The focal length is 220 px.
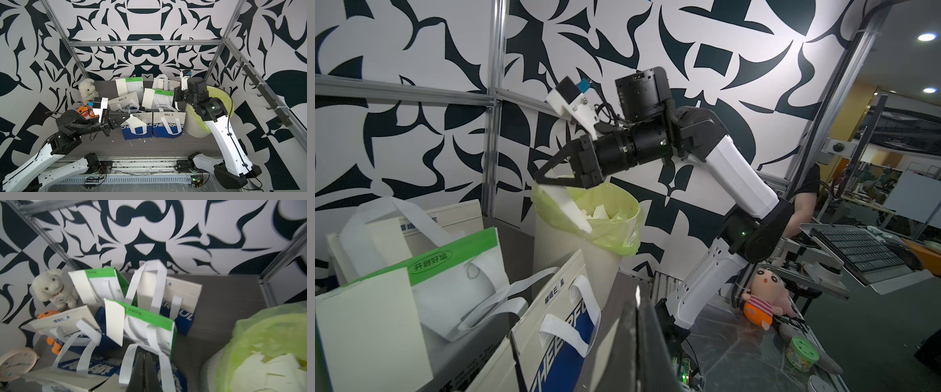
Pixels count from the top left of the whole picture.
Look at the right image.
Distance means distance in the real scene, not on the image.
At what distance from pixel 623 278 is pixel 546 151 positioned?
20.38 inches

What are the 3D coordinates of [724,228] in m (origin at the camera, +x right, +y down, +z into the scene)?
(0.187, 0.078, 0.455)

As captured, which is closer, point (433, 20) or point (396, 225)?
point (396, 225)

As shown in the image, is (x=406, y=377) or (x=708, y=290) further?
(x=708, y=290)

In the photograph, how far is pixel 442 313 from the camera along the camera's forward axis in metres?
0.309

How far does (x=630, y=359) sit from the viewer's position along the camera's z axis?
6.3 cm

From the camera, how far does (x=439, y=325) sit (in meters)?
0.303

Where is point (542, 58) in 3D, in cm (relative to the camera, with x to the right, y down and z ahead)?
(-30.4, -40.5, 72.8)

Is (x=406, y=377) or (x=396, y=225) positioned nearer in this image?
(x=406, y=377)

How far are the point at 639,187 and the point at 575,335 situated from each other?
1.611 feet

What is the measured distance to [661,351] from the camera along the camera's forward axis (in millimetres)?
66

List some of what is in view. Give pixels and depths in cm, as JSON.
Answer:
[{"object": "green-lined bin", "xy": [620, 238], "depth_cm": 49.6}]

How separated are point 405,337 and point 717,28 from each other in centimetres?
84.9

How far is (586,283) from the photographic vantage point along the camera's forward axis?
41.0 centimetres

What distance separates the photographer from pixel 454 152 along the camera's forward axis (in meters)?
0.724

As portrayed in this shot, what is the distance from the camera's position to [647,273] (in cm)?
86.3

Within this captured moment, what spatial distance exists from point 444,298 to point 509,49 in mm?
743

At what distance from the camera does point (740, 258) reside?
0.430 m
